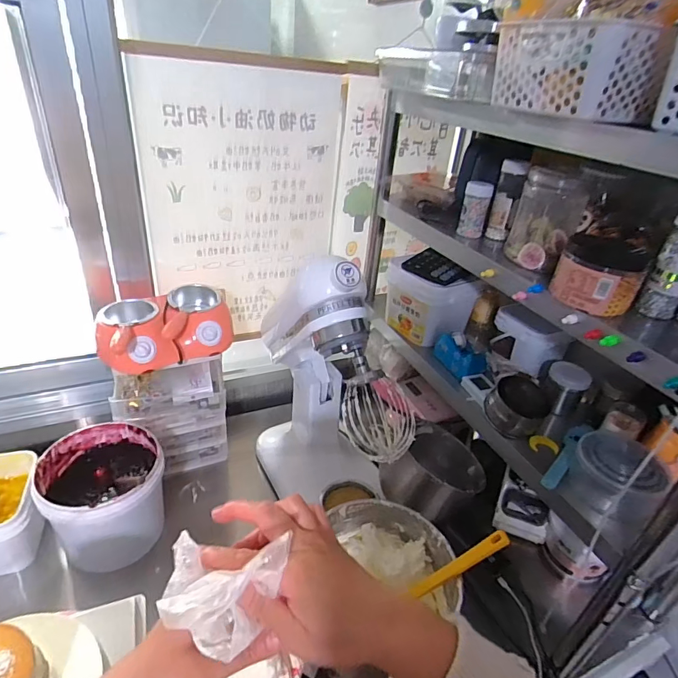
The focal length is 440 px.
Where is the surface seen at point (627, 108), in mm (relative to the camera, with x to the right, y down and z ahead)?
(337, -270, 515)

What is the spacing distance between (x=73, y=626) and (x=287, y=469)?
1.579 feet

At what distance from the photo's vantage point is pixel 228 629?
0.31 metres

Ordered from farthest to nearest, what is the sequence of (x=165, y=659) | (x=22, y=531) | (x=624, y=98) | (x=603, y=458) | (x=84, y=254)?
(x=84, y=254)
(x=22, y=531)
(x=603, y=458)
(x=624, y=98)
(x=165, y=659)

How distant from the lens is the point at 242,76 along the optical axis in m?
0.81

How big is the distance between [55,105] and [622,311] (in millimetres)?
911

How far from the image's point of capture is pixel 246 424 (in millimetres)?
1176

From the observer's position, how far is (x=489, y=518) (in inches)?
35.38

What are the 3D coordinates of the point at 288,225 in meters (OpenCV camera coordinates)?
(-0.112, -0.252, 0.980)

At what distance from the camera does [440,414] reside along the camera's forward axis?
100.8cm

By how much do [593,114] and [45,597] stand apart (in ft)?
3.79

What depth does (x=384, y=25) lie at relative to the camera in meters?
1.29

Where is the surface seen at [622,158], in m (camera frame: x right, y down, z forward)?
(0.429, -0.273, 0.667)

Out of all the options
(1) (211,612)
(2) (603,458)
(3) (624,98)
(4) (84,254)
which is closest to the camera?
(1) (211,612)

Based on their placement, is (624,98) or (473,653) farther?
(624,98)

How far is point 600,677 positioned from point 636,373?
1.801 feet

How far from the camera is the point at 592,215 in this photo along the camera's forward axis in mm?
676

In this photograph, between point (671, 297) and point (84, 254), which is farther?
point (84, 254)

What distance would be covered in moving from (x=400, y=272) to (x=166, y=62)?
0.56 meters

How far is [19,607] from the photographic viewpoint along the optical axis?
2.580 feet

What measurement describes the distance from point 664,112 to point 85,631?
2.840 feet

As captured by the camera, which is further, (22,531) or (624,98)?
(22,531)

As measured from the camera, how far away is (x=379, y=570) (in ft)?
2.24
